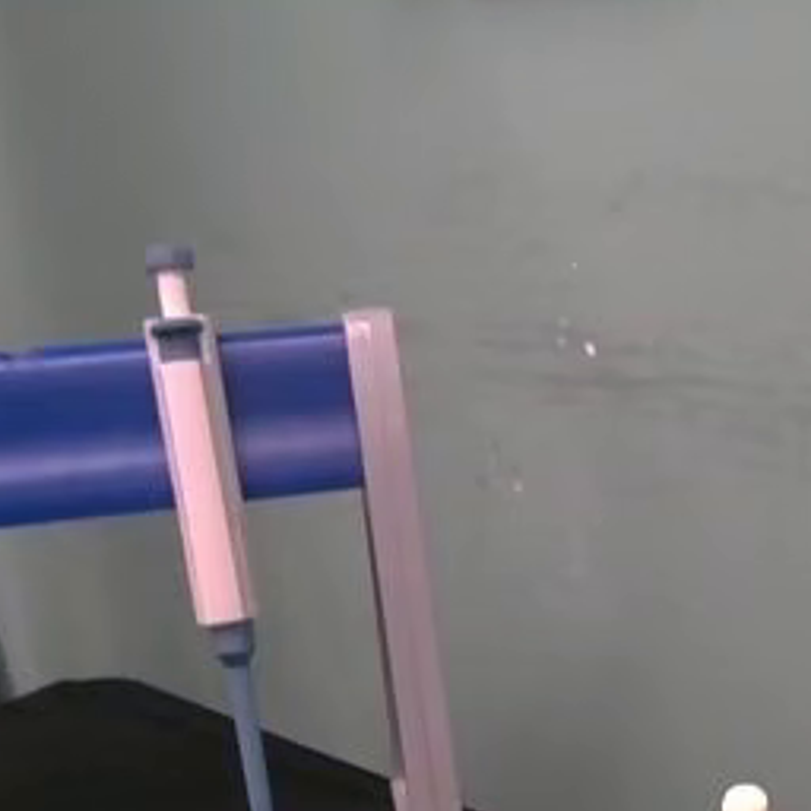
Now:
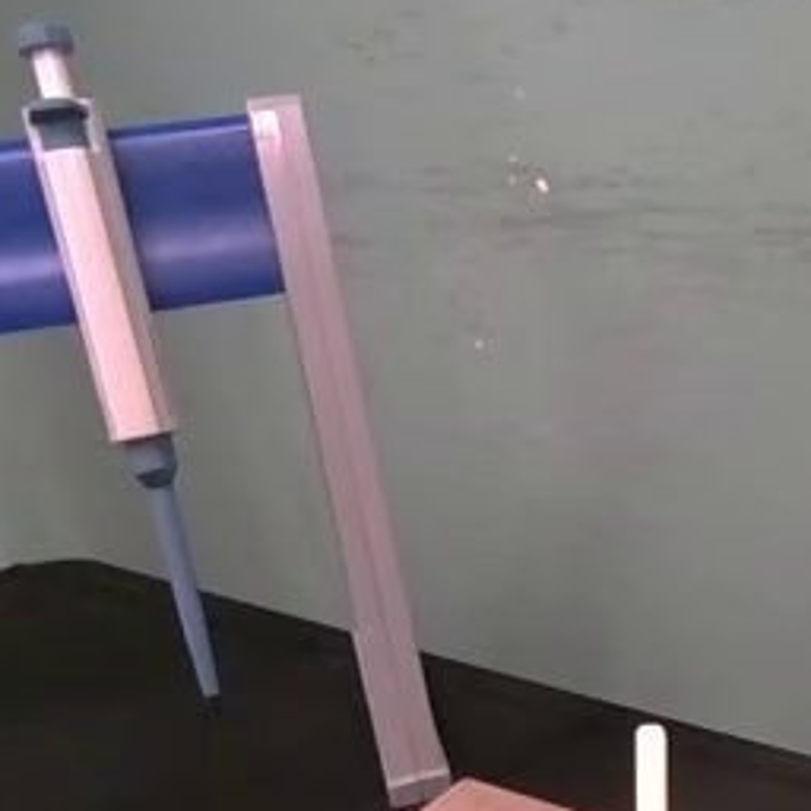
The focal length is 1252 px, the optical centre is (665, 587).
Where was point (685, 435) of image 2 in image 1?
[713, 592]
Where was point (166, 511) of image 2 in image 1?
[242, 689]
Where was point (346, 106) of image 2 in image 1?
[408, 259]
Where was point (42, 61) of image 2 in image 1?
[166, 280]
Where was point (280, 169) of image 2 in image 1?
[370, 377]
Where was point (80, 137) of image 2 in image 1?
[195, 350]
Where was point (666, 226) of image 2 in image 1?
[707, 398]
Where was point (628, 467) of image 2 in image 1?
[656, 616]
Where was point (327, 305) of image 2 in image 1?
[403, 502]
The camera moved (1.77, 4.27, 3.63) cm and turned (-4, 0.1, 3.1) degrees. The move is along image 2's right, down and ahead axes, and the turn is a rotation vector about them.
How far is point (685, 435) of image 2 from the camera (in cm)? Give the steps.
In image 1: (713, 592)
Lens distortion: small
With the camera's turn undone = (713, 592) rotated by (4, -0.1, -3.1) degrees = (709, 502)
Parallax in y = 502 - 435 = 67 px
Pixels from centre = 502 - 587 = -85 px
Depth = (focal length * move down - pixels from centre * move ahead) / parallax = (1252 * 4.27 - (-85) * 3.63) / 67 = (5346.04 - (-308.55)) / 67 = 5654.59 / 67 = 84.4 cm
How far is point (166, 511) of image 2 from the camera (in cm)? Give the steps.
In image 1: (242, 689)
Lens distortion: small
With the camera's turn undone = (242, 689) rotated by (4, -0.1, -3.1) degrees = (245, 624)
Parallax in y = 624 - 511 = 113 px
Pixels from centre = 624 - 587 = 37 px
Depth = (focal length * move down - pixels from centre * move ahead) / parallax = (1252 * 4.27 - 37 * 3.63) / 113 = (5346.04 - 134.31) / 113 = 5211.73 / 113 = 46.1 cm
